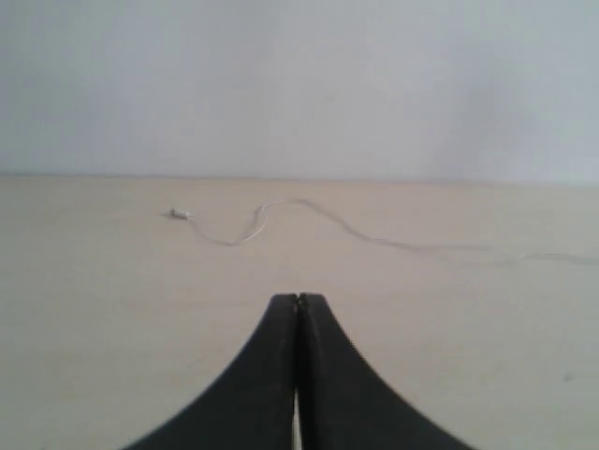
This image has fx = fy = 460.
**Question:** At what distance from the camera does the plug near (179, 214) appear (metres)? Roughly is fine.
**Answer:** Around 0.59 metres

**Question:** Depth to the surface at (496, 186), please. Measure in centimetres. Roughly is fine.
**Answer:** Around 74 centimetres

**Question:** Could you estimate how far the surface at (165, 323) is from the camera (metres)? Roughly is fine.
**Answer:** Around 0.42 metres

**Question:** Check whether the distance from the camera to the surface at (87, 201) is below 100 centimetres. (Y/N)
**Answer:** Y

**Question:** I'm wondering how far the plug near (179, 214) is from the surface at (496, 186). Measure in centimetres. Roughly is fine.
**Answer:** Around 49 centimetres

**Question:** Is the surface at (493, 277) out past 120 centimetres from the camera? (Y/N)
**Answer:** N

